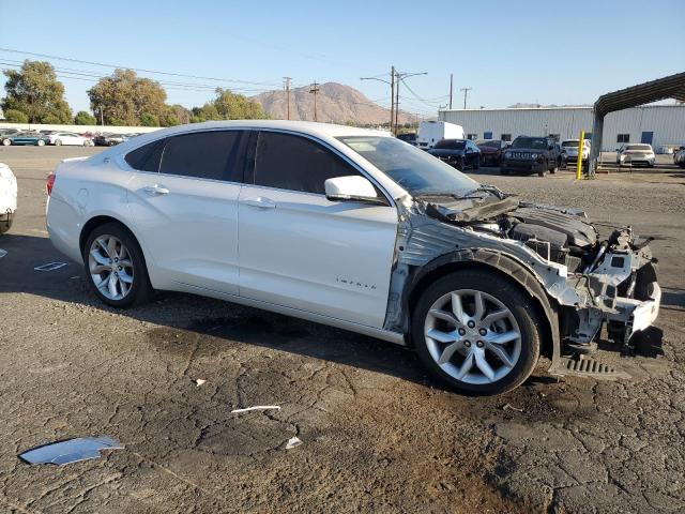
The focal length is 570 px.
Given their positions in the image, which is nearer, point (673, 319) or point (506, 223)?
point (506, 223)

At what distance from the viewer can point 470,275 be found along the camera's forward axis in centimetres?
349

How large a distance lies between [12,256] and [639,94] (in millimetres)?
23326

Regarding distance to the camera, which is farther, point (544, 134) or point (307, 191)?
point (544, 134)

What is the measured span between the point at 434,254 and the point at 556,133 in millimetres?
60838

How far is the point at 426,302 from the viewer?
3.62 m

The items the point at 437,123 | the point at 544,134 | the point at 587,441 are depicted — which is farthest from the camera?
the point at 544,134

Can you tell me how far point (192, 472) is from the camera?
2746mm

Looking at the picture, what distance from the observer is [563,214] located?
186 inches

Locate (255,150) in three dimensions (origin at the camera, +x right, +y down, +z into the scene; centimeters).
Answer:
(-68, -83, 443)

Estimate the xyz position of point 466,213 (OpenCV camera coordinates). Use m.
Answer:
(0.80, -0.28, 3.70)

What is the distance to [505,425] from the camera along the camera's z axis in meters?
3.24

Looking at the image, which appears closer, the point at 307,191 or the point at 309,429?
the point at 309,429

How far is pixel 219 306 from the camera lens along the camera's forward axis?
208 inches

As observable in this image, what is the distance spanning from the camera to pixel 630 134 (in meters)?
58.2

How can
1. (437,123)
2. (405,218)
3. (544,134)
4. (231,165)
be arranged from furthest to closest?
(544,134)
(437,123)
(231,165)
(405,218)

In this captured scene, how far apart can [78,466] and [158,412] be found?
23.7 inches

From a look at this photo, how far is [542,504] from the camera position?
2.55 metres

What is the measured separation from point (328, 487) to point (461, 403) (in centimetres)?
118

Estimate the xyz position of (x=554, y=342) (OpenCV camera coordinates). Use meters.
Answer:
(1.26, 0.51, 3.38)

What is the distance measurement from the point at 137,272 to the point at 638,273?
397 centimetres

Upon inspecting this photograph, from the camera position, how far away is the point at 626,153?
103 ft

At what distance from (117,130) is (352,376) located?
77.8 metres
